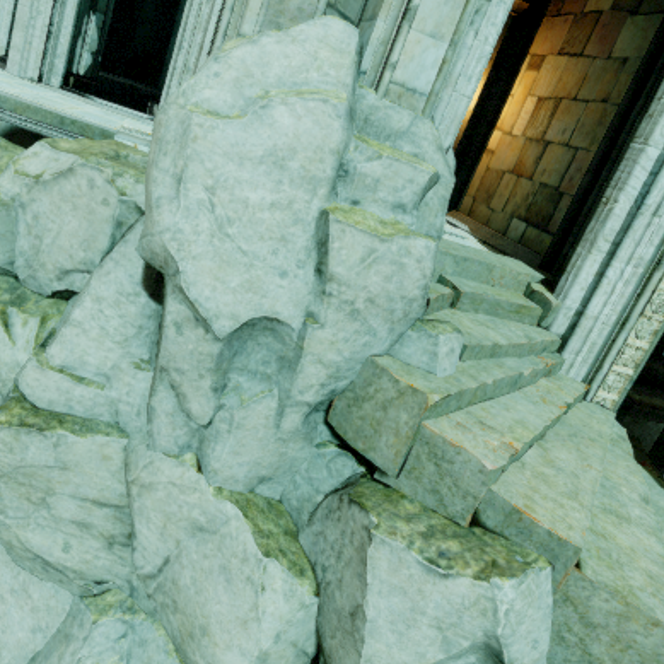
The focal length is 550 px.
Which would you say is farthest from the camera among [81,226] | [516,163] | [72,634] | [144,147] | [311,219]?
[516,163]

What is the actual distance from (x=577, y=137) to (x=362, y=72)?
18.7 ft

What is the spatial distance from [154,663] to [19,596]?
2141 mm

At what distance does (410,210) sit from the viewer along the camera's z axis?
493 cm

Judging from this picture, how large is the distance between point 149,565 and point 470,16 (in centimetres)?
652

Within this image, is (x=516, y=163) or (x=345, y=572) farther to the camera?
(x=516, y=163)

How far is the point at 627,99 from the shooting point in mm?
7767

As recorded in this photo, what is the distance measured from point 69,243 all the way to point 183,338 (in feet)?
8.80

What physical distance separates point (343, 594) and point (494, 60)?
10.0 m

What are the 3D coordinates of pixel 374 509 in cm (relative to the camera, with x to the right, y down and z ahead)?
(31, 142, 486)

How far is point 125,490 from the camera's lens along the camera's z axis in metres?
6.03

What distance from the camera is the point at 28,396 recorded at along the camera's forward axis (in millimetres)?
5747

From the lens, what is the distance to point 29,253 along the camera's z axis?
21.1 ft

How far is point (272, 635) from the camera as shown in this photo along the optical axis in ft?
17.2

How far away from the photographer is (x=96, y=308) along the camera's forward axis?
5.64 m

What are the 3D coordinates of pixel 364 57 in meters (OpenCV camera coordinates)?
(0.30, -2.64, 4.98)

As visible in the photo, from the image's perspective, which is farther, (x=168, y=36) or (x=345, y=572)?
(x=168, y=36)

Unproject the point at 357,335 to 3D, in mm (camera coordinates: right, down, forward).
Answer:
(196, -4, 4944)

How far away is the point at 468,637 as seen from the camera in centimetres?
450

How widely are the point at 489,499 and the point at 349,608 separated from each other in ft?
4.81

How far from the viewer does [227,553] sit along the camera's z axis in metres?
5.41

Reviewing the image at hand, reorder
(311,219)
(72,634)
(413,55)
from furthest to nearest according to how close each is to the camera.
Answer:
(72,634), (413,55), (311,219)

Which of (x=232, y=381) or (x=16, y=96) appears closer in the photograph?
(x=232, y=381)
